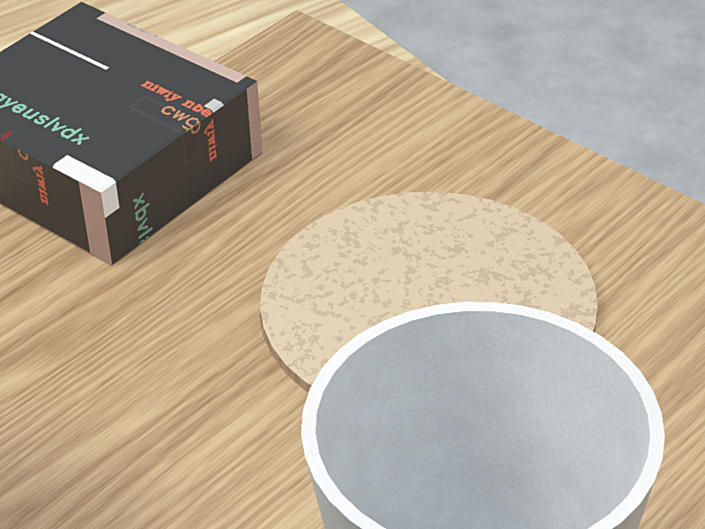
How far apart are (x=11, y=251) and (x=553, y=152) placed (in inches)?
7.19

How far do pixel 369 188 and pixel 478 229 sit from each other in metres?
0.044

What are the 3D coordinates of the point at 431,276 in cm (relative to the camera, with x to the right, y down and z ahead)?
(2.4, 0.4, 53.8)

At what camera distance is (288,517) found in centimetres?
47.2

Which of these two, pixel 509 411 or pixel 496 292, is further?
pixel 496 292

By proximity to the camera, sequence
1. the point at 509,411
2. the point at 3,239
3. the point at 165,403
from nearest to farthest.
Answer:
1. the point at 509,411
2. the point at 165,403
3. the point at 3,239

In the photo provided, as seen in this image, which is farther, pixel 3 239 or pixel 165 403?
pixel 3 239

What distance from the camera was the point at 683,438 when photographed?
1.608 ft

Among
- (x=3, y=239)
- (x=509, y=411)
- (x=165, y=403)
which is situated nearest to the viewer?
(x=509, y=411)

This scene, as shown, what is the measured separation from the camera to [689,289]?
53.7cm

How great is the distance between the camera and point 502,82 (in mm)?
1989

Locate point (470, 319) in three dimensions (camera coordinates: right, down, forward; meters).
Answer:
(0.027, 0.013, 0.407)

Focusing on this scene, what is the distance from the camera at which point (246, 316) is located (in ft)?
1.748

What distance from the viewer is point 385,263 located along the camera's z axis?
54.4cm

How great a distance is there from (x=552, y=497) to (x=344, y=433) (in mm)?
59

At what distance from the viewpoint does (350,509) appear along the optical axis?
0.361m

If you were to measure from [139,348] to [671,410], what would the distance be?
0.515 feet

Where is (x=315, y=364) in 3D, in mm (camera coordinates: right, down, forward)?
(-11, 29, 510)

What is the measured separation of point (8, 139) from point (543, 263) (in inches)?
6.78

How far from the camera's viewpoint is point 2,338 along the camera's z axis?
528 millimetres

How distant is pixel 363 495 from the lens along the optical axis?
16.38 inches

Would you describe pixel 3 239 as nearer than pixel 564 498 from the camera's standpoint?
No

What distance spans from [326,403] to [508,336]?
4.8 centimetres
